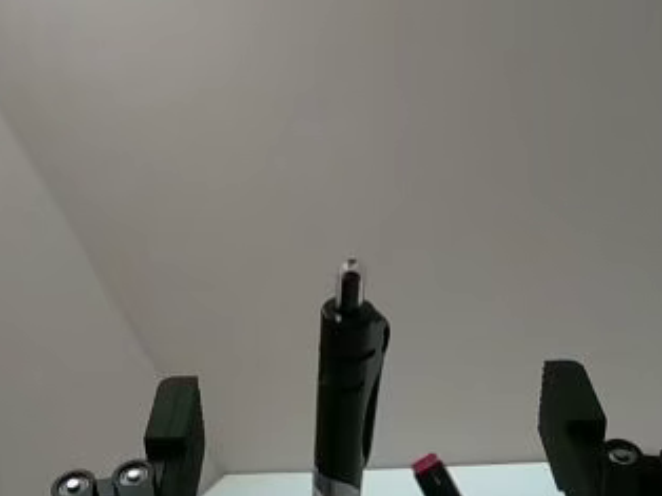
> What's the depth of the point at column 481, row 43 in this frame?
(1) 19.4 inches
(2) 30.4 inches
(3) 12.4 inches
1
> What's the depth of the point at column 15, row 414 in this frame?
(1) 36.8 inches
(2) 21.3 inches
1
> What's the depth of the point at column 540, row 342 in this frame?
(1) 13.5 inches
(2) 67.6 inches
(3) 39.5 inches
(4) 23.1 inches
4
